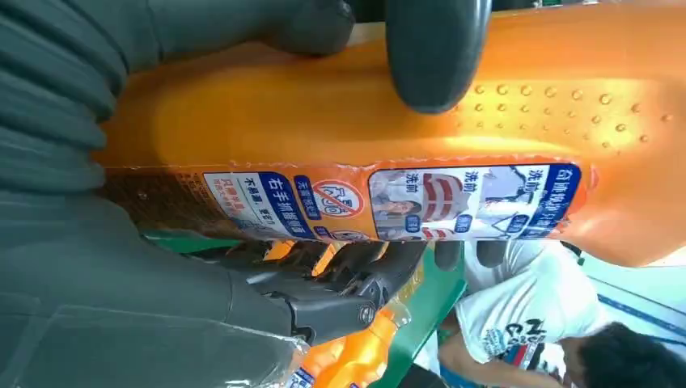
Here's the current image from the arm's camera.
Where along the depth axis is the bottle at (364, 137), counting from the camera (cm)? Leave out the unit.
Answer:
10
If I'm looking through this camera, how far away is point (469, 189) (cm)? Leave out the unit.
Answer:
10
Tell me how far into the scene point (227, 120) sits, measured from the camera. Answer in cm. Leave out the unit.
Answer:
11
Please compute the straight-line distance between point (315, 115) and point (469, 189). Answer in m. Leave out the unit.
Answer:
0.05
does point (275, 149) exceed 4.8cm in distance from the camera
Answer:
Yep
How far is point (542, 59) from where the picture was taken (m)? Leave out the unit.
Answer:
0.09
